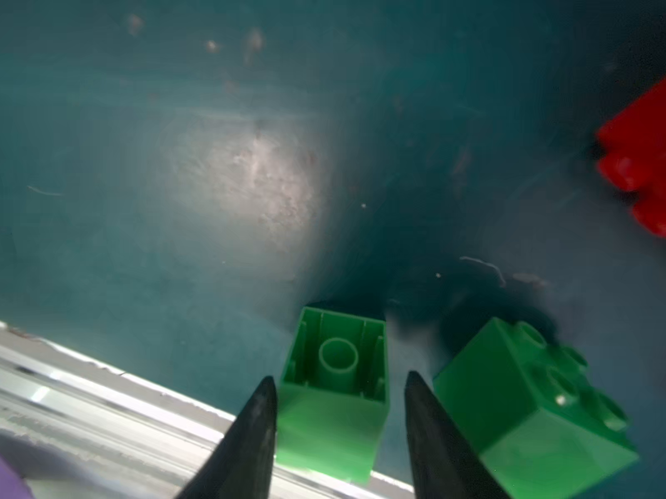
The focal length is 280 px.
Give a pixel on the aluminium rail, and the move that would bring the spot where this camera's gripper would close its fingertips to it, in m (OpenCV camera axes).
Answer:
(63,389), offset (-0.148, 0.028, 0.063)

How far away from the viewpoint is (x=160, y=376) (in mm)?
142

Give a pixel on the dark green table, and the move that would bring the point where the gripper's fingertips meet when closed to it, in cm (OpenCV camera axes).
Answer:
[150, 173], offset (-5.9, -6.7, -0.7)

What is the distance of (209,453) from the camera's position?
170 mm

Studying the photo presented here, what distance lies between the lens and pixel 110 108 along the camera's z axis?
0.08 m

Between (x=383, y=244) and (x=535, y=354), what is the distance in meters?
0.06

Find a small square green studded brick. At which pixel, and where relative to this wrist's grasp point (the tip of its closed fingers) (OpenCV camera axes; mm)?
(333, 415), offset (1, 0, -15)

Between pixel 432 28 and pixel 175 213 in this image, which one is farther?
pixel 175 213

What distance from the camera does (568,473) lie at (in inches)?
3.19

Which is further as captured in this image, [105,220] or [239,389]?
[239,389]

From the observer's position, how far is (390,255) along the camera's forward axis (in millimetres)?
92

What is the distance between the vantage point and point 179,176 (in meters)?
0.09

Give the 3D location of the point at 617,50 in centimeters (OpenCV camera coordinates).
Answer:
(6.5, -4.2, 6.0)

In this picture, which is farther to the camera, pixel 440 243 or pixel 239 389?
pixel 239 389

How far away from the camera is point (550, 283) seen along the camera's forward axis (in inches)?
3.53

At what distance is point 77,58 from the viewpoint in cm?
7.7

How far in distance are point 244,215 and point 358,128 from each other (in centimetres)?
4.5

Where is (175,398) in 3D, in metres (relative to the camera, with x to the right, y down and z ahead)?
(-0.082, 0.072, 0.152)

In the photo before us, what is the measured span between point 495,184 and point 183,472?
0.745 feet

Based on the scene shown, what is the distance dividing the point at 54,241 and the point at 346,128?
0.12 metres
